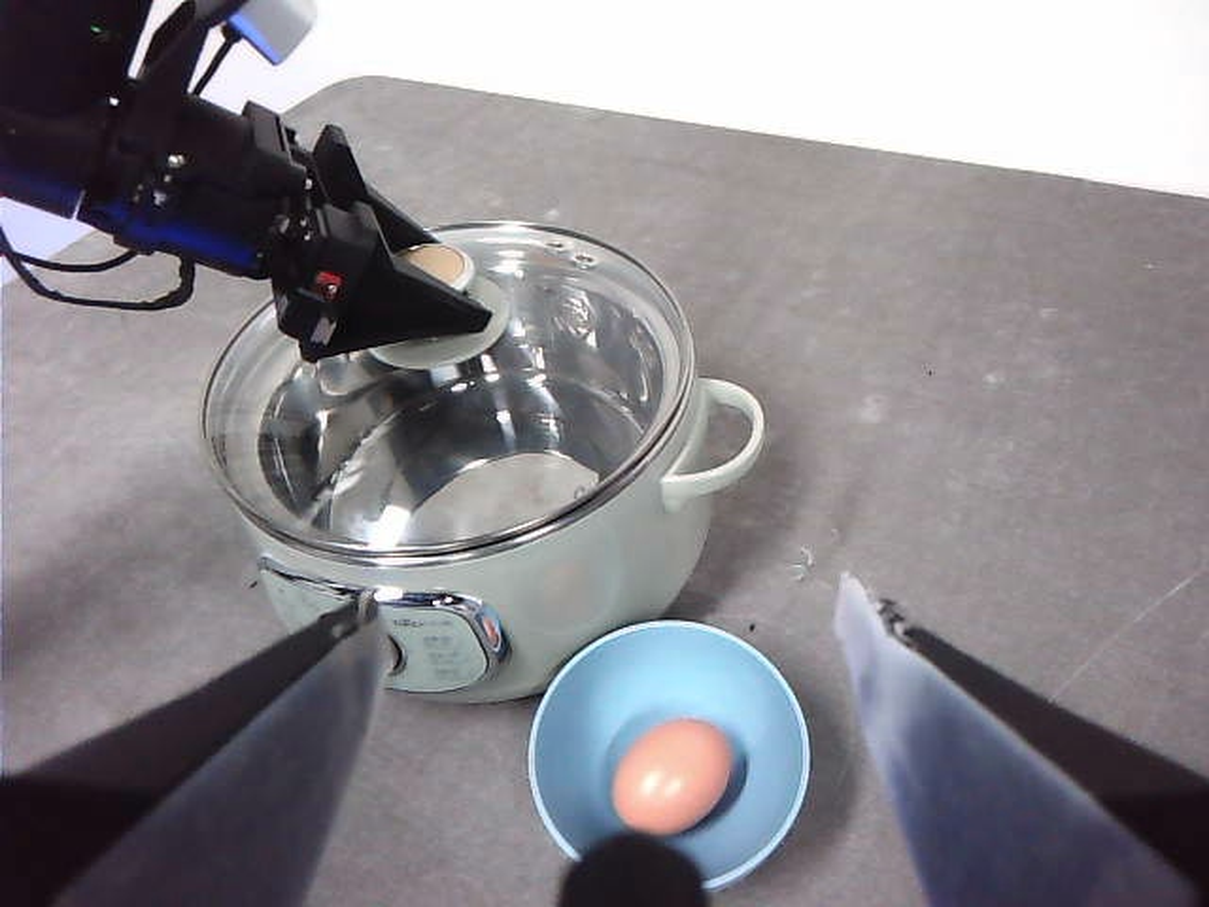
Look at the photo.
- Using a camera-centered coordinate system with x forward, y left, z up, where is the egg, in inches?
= (14.7, -1.0, -5.6)
